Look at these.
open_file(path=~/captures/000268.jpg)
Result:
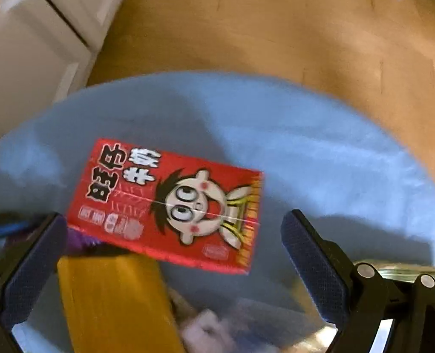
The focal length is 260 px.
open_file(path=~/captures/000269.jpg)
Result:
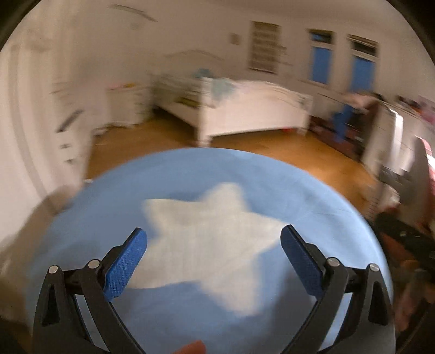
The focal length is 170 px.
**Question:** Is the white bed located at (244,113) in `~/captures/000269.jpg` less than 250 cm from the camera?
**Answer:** yes

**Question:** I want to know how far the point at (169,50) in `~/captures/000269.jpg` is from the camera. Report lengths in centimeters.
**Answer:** 243.8

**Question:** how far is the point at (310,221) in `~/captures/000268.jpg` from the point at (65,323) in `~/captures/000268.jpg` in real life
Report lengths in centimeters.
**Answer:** 20.9

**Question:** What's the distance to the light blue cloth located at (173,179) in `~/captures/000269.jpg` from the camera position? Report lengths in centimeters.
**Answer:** 29.9

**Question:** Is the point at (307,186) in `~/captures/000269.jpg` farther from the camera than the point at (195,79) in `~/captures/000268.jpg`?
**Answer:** yes

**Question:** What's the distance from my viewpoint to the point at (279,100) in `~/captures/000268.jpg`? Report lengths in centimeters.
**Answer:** 17.6

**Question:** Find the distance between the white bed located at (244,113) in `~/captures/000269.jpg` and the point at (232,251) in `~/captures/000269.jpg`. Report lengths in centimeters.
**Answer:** 170.4

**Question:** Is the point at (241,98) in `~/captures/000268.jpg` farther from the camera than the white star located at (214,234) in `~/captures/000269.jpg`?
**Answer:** no

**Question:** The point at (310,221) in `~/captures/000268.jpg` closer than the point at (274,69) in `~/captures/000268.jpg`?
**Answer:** yes

